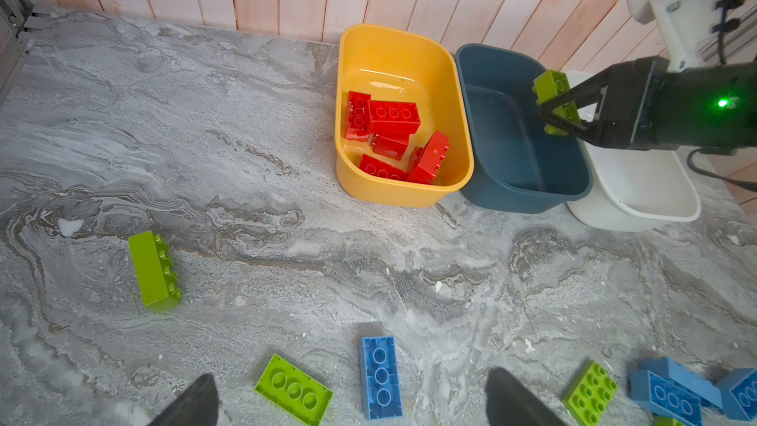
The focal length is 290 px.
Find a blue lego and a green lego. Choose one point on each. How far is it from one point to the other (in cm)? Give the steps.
Blue lego: pixel (378, 376), depth ≈ 27.3 cm
Green lego: pixel (293, 389), depth ≈ 26.0 cm
Gap across the image ≈ 7.7 cm
Depth gap = 27.3 - 26.0 = 1.3 cm
Distance = √(gap across the image² + depth gap²) = √(7.7² + 1.3²) = 7.8 cm
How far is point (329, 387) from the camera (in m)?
0.28
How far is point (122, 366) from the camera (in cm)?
25.0
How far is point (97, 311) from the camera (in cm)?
26.3
